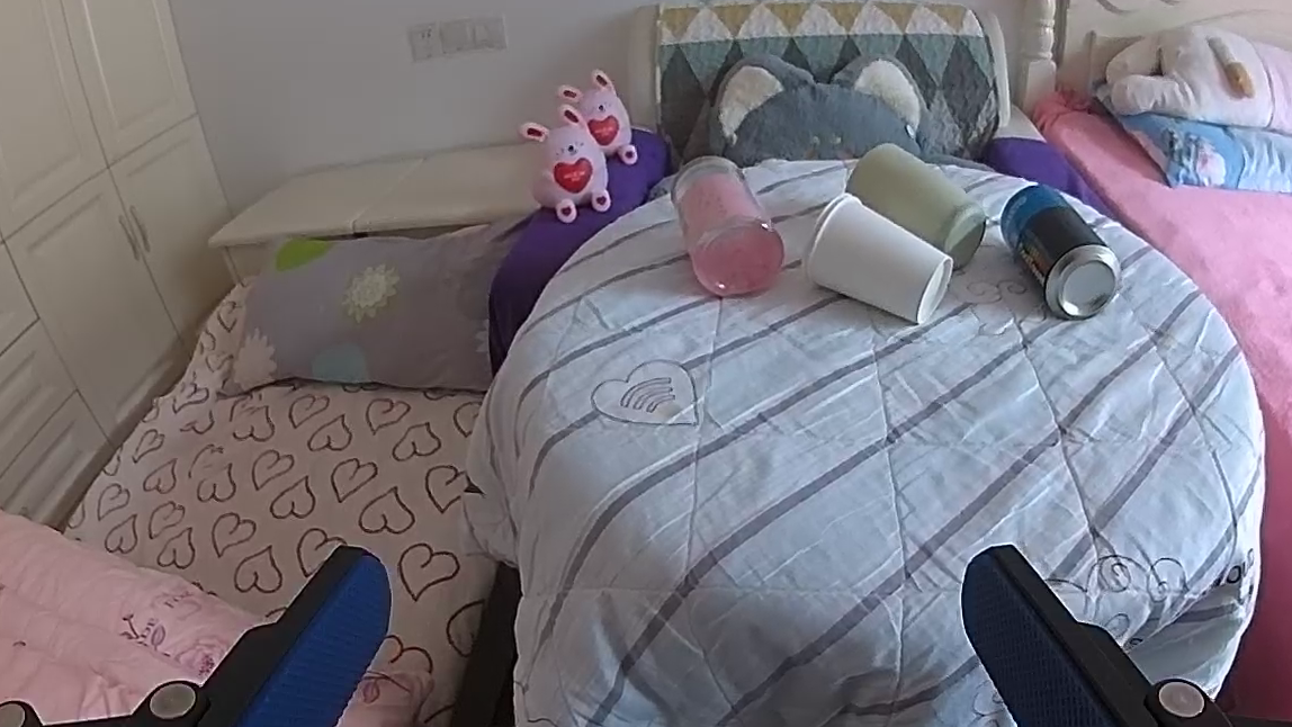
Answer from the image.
[request] If the arm reached for the image centre instead of the white cup, which way would it be off from the white cup, left or right?
[reply] Left
[request] Does a rightward nudge carry the white cup toward the centre or away from the centre of the image?
[reply] Away from the centre
